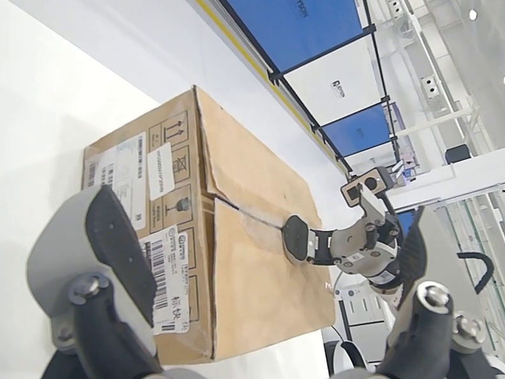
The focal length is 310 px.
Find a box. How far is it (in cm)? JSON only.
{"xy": [207, 198], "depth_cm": 25.9}
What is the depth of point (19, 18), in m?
0.314
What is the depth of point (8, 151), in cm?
27.6
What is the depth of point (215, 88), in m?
2.079
